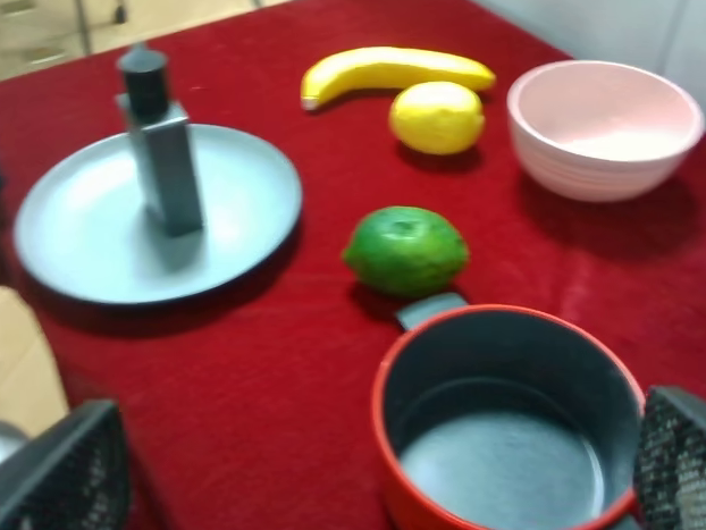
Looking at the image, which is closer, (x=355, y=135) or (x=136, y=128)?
(x=136, y=128)

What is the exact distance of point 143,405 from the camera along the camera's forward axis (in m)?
0.447

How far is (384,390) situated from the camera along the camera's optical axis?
1.236 feet

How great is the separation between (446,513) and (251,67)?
1.848 feet

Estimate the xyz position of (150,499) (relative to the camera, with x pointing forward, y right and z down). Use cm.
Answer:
(40.5, -11.8, 13.7)

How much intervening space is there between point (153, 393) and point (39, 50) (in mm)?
1926

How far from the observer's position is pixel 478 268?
532 millimetres

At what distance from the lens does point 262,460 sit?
0.417 meters

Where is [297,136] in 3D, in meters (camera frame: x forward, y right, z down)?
(0.661, -0.052, -0.122)

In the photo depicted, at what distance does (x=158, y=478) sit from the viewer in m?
0.411

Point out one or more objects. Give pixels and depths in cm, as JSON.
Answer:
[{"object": "bottle", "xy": [164, 153], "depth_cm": 49.0}, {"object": "lemon", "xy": [437, 115], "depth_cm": 60.5}, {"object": "red round pot", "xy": [509, 430], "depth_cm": 42.4}, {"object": "pale pink round bowl", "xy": [599, 124], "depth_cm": 63.7}, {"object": "plate", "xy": [236, 237], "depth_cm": 54.8}, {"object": "green lime", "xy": [406, 250], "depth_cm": 47.4}]

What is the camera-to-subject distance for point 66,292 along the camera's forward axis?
490 millimetres

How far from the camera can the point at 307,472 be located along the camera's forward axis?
41.1 centimetres

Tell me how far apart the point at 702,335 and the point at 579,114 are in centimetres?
24.6

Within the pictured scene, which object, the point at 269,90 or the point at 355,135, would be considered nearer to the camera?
the point at 355,135

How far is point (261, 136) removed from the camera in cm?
66.1

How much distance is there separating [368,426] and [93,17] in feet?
6.905

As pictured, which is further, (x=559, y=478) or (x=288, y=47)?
(x=288, y=47)
